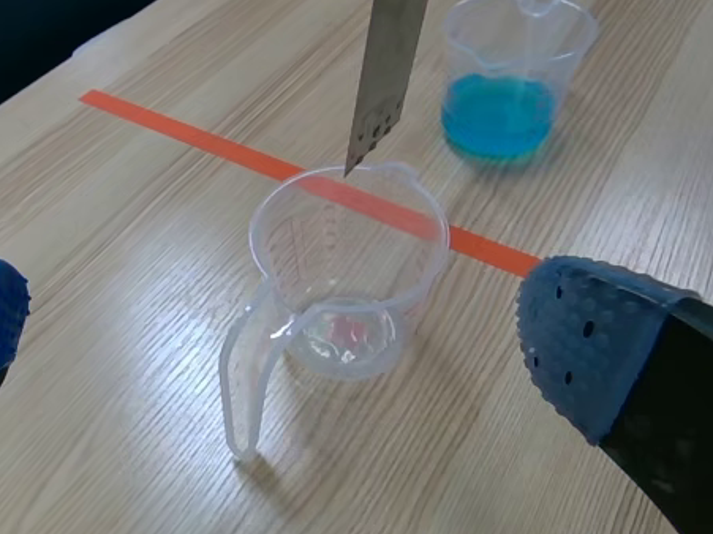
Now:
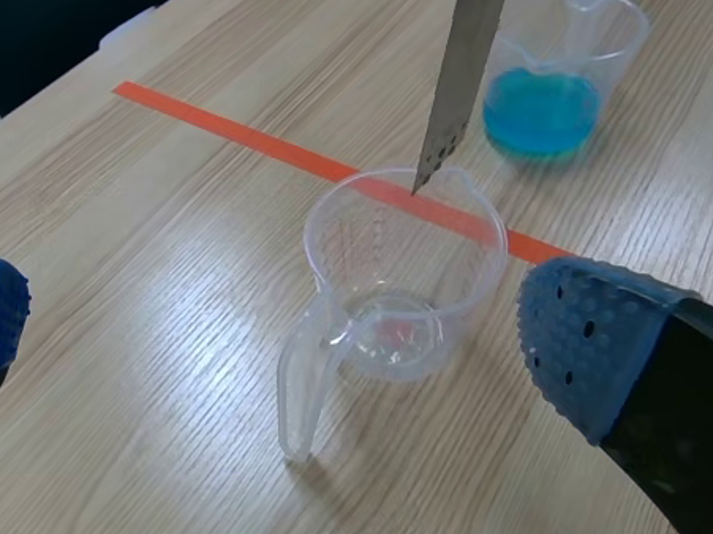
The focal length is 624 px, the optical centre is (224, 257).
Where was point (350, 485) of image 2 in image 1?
[298, 484]
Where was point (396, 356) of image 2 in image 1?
[347, 355]
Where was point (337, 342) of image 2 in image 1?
[278, 335]
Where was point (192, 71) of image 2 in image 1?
[158, 80]
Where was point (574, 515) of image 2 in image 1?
[521, 512]
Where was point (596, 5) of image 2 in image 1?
[548, 11]
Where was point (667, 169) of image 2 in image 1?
[622, 172]
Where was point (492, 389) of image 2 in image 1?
[443, 387]
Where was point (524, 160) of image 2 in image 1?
[482, 163]
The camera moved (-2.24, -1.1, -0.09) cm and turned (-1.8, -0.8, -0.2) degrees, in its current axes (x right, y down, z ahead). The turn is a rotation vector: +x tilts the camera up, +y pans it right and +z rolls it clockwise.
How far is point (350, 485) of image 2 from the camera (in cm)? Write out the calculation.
Same point in image 1: (298, 484)
Lens distortion: small
Corrected for the turn = (298, 484) rotated by (1.8, 0.8, 0.2) degrees = (305, 463)
Disparity in x = 305 - 350 = -45 px
Pixels from centre = 305 - 224 = 81 px
Depth = (focal length * move right - pixels from centre * move ahead) / disparity = (624 * (-2.24) - 81 * (-0.09)) / (-45) = (-1397.76 - (-7.29)) / (-45) = -1390.47 / (-45) = 30.9 cm
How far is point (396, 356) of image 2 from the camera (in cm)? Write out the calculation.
Same point in image 1: (347, 355)
Lens distortion: small
Corrected for the turn = (347, 355) rotated by (1.8, 0.8, 0.2) degrees = (355, 336)
Disparity in x = 355 - 396 = -41 px
Pixels from centre = 355 - 224 = 131 px
Depth = (focal length * move right - pixels from centre * move ahead) / disparity = (624 * (-2.24) - 131 * (-0.09)) / (-41) = (-1397.76 - (-11.79)) / (-41) = -1385.97 / (-41) = 33.8 cm
